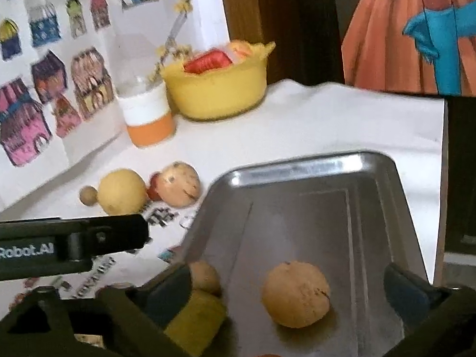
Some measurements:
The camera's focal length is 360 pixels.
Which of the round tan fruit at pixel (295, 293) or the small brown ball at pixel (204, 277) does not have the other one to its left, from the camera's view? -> the small brown ball
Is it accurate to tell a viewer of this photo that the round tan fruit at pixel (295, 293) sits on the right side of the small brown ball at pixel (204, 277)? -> yes
